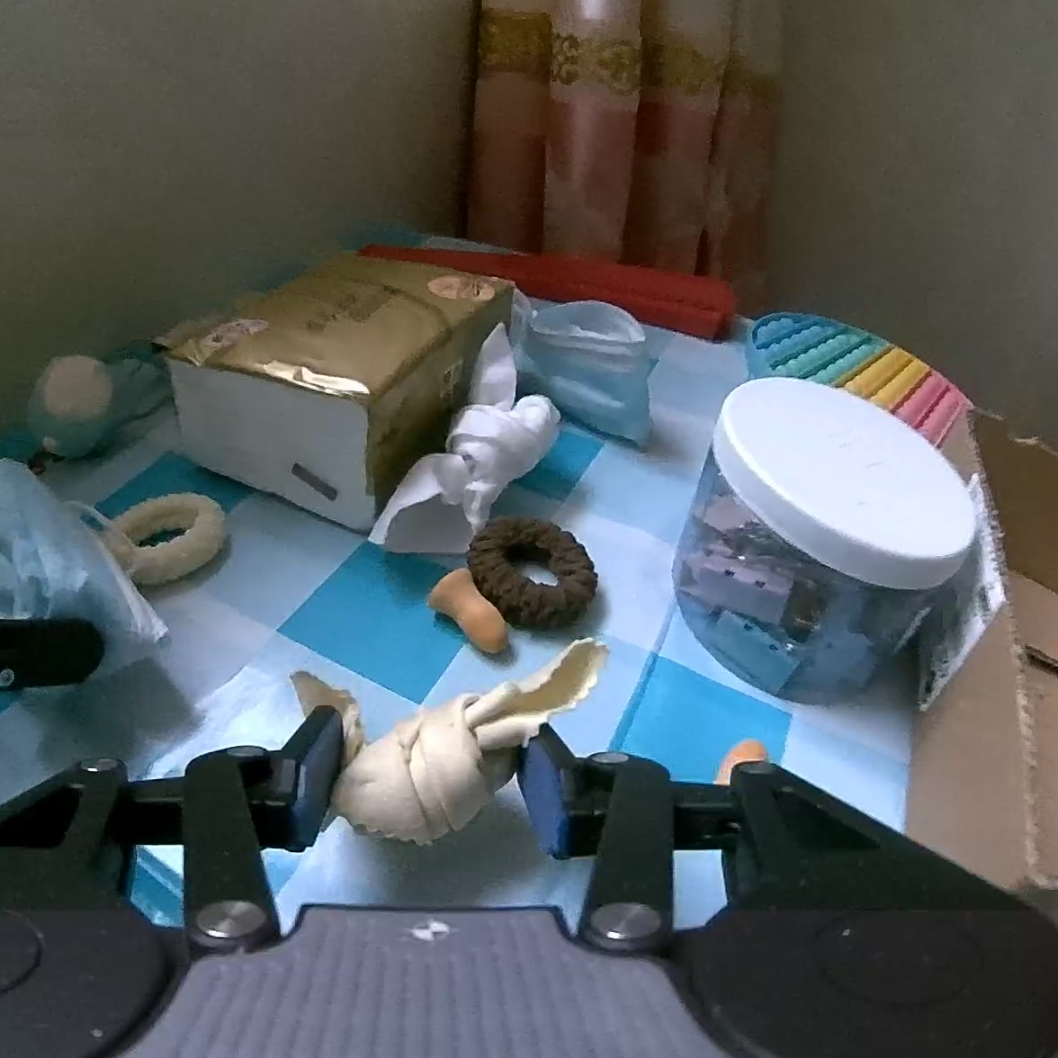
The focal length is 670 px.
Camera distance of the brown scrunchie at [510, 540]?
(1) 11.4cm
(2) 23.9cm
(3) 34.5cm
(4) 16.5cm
(2) 23.9cm
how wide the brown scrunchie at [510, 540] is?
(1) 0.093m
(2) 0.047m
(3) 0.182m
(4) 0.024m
(2) 0.047m
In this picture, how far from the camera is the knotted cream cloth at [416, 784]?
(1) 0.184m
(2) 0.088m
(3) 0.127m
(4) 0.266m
(3) 0.127m
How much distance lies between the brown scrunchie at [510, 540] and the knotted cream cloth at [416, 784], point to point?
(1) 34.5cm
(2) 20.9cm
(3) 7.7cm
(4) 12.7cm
(4) 12.7cm
